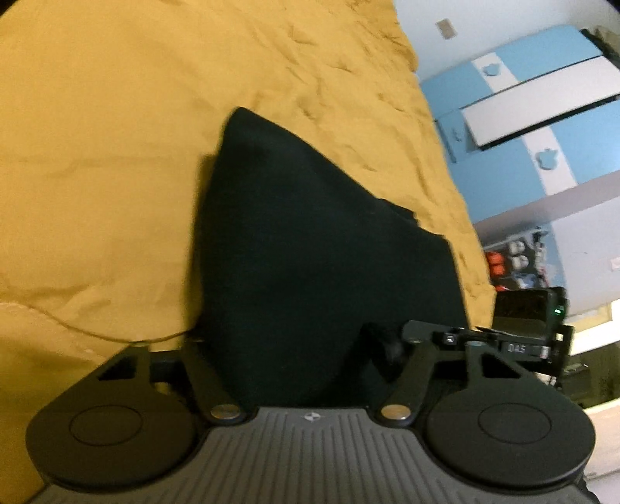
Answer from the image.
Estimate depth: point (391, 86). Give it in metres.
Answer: 0.505 metres
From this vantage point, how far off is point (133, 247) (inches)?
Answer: 3.8 inches
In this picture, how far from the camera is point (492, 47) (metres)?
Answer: 1.537 metres
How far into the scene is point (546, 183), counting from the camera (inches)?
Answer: 49.8 inches
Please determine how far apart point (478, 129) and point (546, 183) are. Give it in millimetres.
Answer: 595 millimetres
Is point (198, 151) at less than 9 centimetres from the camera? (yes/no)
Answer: No
